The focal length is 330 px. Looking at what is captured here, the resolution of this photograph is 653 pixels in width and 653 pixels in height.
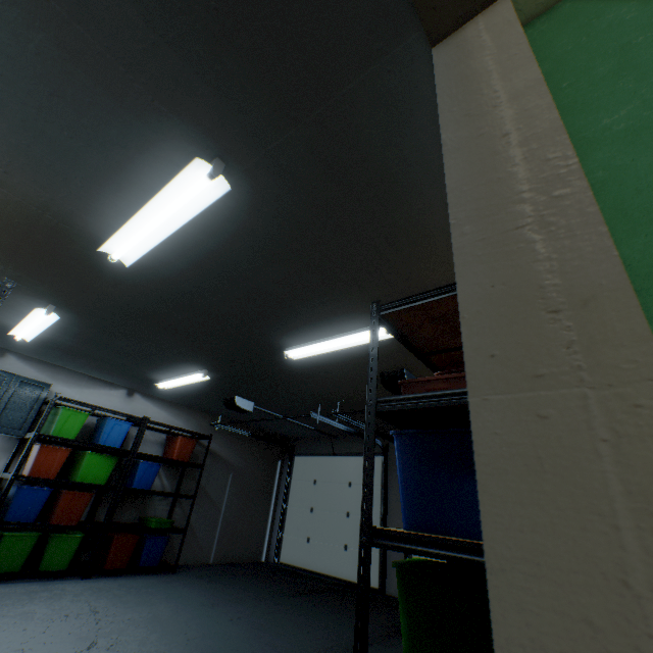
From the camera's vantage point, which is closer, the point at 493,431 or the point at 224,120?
the point at 493,431

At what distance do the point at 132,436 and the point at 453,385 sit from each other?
5.65 m

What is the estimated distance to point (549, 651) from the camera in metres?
0.30

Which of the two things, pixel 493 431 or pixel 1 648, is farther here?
pixel 1 648

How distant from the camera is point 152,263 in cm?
235

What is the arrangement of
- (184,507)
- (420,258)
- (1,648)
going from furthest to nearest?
(184,507) → (1,648) → (420,258)

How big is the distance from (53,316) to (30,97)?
2417 mm

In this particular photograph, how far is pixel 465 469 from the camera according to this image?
122cm

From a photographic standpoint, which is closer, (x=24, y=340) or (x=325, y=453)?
(x=24, y=340)

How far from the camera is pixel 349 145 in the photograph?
4.71 ft

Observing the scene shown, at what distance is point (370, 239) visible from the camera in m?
1.91

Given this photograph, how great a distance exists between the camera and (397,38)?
1.10m

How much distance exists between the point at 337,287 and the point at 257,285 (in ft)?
1.97

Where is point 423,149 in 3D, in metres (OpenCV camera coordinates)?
(0.42, -0.77, 1.42)

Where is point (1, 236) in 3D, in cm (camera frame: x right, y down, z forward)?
(-226, -63, 227)

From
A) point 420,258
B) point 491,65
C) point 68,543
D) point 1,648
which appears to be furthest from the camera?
point 68,543

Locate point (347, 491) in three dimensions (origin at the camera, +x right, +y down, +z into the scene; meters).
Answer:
(0.41, 3.22, 6.37)

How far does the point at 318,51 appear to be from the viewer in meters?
1.15

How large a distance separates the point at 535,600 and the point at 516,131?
71cm

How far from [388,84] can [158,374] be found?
4606 mm

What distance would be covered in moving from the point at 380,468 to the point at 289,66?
627 centimetres

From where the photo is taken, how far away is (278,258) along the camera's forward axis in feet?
7.07

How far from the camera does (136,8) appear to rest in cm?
110
